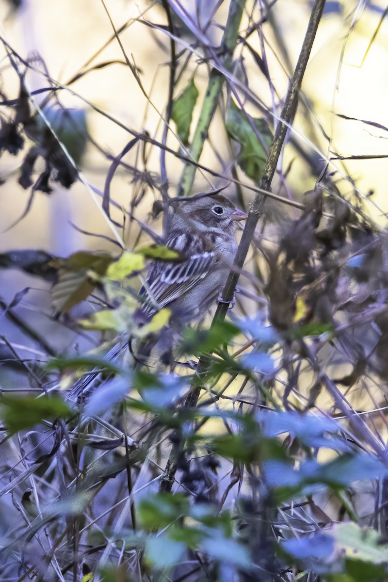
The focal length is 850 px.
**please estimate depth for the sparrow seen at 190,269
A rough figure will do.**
519 millimeters

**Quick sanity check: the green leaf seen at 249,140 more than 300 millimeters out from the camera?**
yes

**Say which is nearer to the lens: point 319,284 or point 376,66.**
point 319,284

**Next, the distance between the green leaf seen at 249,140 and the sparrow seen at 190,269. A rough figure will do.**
102 millimeters

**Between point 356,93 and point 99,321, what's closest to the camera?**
point 99,321

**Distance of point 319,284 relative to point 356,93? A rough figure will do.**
253 millimeters

